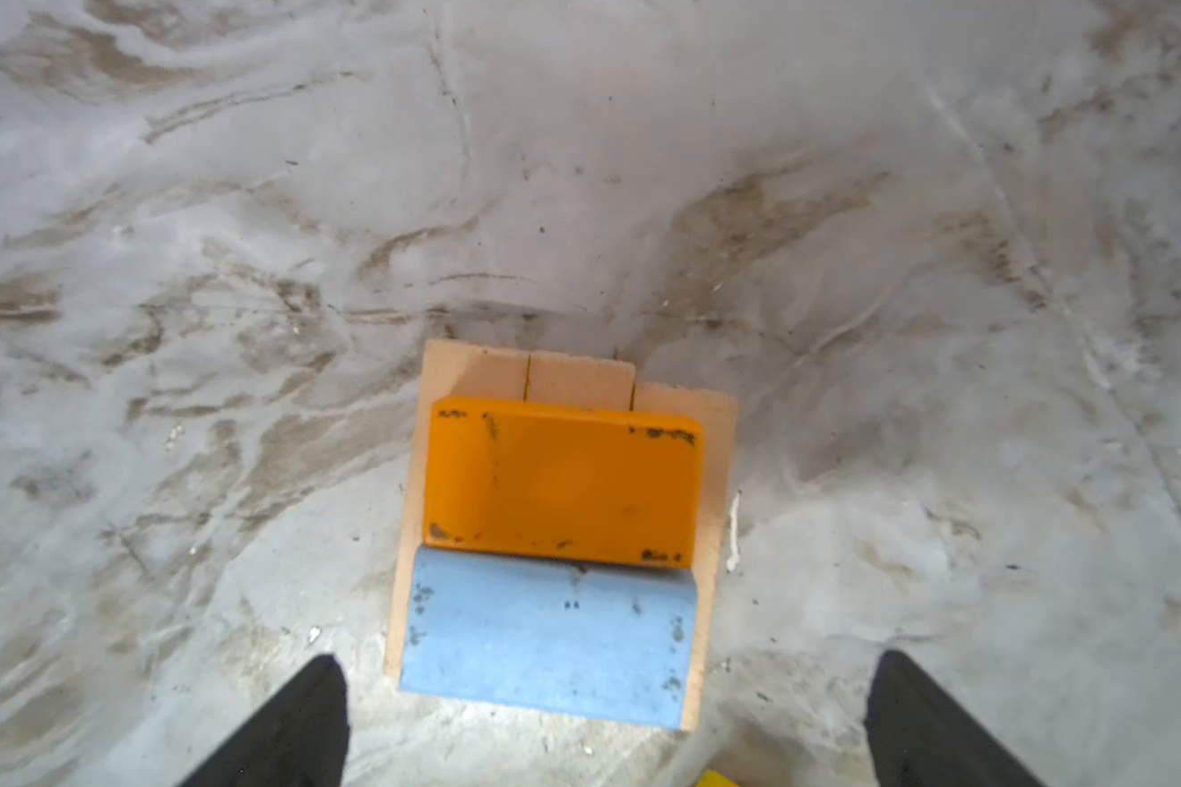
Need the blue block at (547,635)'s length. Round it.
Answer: 6 cm.
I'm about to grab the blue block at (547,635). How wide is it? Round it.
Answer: 3 cm.
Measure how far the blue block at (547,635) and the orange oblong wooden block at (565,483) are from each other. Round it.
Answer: 3 cm.
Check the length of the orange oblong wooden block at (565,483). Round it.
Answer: 6 cm.
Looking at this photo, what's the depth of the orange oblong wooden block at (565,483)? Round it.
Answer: 13 cm.
